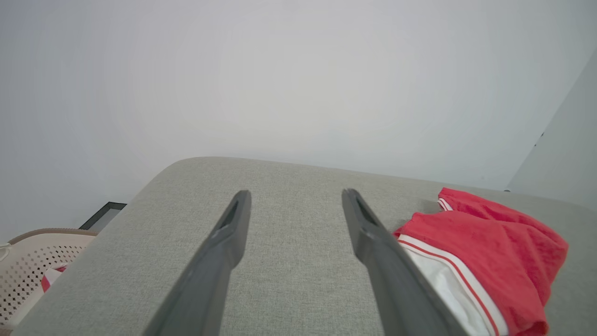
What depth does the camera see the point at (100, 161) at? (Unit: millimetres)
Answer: 687
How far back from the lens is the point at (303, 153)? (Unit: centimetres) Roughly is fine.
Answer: 67
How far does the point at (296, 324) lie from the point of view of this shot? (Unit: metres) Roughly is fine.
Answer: 0.23
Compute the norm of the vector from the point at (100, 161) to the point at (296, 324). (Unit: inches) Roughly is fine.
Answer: 31
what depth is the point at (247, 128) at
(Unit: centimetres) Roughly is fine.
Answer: 63
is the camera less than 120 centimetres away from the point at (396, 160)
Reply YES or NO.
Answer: YES
